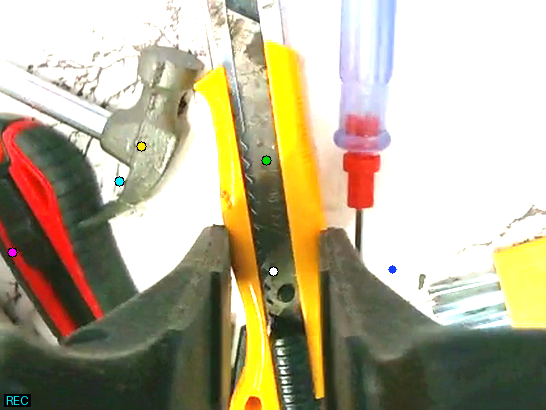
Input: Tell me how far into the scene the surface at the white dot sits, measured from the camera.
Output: 15.2 cm
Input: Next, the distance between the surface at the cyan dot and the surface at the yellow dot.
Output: 3.0 cm
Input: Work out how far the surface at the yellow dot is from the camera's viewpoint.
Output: 15.1 cm
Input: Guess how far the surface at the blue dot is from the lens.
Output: 16.0 cm
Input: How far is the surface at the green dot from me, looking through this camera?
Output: 14.0 cm
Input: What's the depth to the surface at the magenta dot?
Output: 17.7 cm
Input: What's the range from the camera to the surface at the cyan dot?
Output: 17.6 cm
